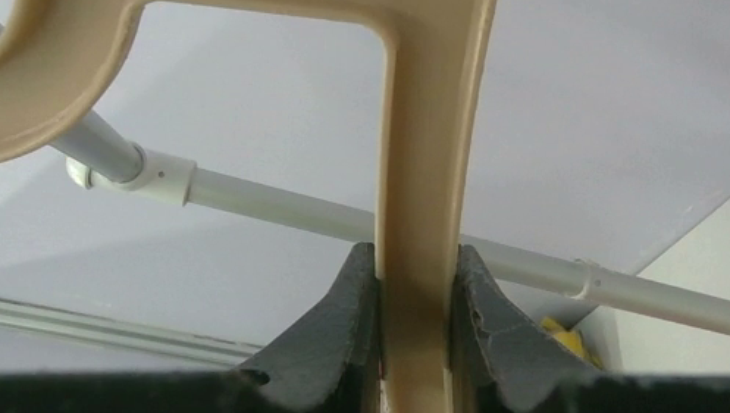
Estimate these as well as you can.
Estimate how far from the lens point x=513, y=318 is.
3.8 in.
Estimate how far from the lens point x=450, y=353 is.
4.9 in.
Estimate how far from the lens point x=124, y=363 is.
38.9 in.
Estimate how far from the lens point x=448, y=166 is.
4.2 in.
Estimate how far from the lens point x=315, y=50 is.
21.9 in.
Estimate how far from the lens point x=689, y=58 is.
19.9 in.
